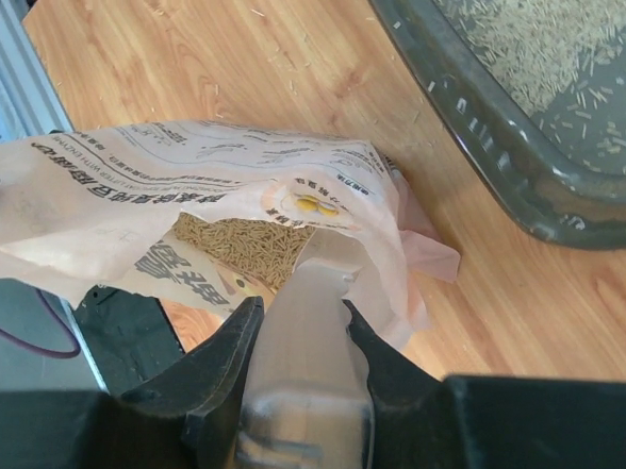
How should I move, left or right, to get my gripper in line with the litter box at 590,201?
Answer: Right
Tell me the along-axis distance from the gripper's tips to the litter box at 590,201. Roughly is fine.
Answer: Approximately 8 cm
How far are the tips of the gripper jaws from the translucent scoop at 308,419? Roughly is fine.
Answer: Approximately 8 cm
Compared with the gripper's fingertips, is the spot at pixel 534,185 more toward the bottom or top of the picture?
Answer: Top
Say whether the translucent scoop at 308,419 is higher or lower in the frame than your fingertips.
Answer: Lower
